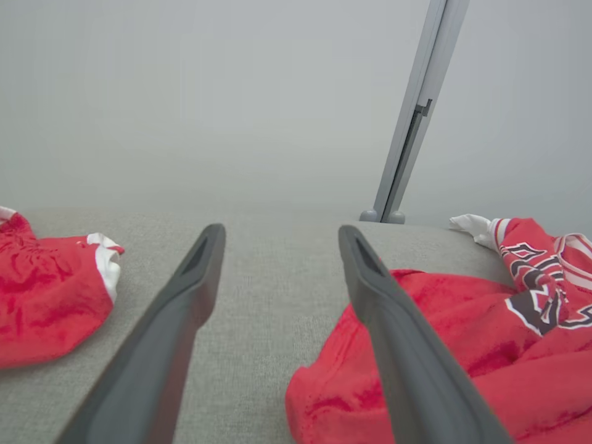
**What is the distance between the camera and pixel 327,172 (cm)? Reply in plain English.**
In camera coordinates, pixel 327,172 has a depth of 69 cm.

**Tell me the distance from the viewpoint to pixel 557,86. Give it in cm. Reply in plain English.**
The camera is separated from pixel 557,86 by 60 cm.

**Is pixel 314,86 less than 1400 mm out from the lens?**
Yep.

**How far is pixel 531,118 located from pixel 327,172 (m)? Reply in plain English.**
Straight-line distance, pixel 531,118 to pixel 327,172: 0.45 m.

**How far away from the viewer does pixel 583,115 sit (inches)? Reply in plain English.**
The estimated depth of pixel 583,115 from the camera is 25 in.

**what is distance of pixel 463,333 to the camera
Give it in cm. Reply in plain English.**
The depth of pixel 463,333 is 22 cm.

